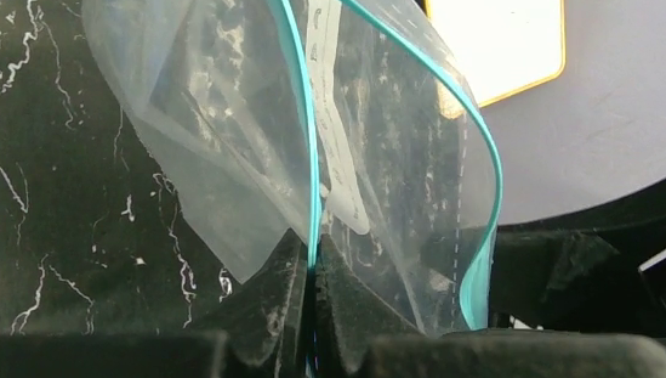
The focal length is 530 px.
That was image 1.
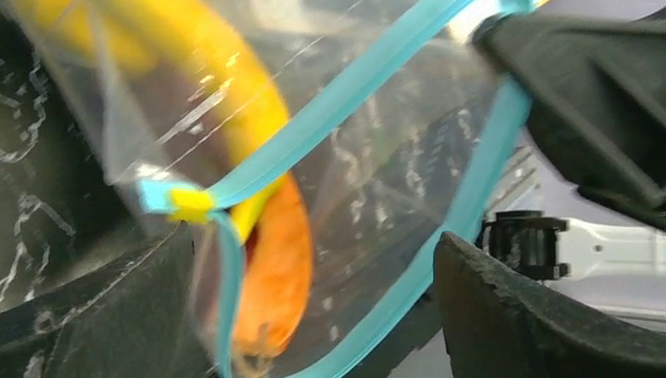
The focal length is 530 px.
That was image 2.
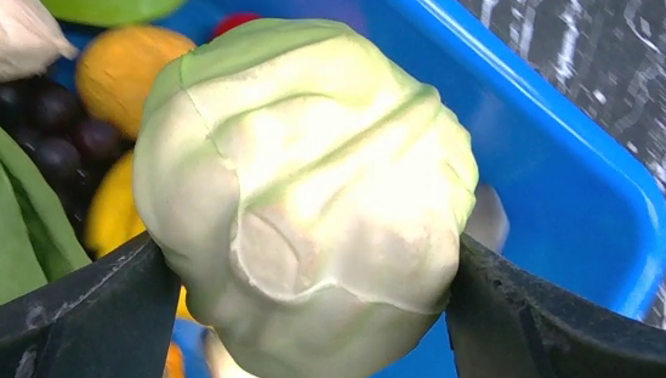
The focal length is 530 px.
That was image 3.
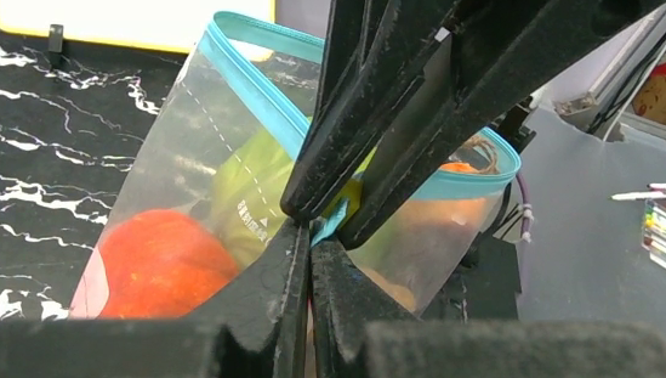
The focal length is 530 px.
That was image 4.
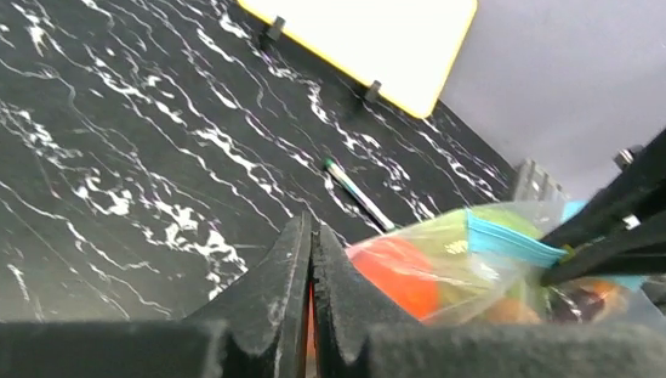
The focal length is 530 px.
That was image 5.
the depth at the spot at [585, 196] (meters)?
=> approximately 0.838 m
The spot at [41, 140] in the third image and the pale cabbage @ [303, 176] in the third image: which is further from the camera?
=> the spot at [41, 140] in the third image
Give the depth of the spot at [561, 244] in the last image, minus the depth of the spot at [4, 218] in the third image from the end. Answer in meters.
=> 0.095 m
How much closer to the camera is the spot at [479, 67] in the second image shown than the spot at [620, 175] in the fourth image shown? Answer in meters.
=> 0.537 m
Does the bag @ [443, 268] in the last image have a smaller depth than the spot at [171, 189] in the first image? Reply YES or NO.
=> YES
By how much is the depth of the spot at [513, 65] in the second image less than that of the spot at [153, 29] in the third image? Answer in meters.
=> 0.069 m
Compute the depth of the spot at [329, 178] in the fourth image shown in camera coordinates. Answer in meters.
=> approximately 0.125 m
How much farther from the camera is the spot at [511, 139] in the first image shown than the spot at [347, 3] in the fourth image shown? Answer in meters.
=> 0.656 m
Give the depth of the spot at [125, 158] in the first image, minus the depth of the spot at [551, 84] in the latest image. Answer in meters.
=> -0.462 m
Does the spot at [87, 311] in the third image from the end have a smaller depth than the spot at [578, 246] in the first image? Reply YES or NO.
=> YES
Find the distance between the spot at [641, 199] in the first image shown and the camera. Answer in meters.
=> approximately 0.219 m
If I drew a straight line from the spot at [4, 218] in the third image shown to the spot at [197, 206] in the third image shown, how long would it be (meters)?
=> approximately 0.133 m
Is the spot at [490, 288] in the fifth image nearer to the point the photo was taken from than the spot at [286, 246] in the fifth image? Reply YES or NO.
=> NO
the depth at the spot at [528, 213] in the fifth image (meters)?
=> approximately 0.326 m
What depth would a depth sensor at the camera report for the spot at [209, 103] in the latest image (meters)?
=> approximately 0.529 m
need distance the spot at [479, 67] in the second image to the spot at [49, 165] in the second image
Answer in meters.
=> approximately 0.279 m
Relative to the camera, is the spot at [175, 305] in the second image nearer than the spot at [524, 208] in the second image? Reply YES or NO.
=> YES
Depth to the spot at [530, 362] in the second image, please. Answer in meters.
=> approximately 0.076 m
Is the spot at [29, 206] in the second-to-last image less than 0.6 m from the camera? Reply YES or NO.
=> YES
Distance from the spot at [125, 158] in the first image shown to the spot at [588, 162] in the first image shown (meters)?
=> approximately 0.662 m
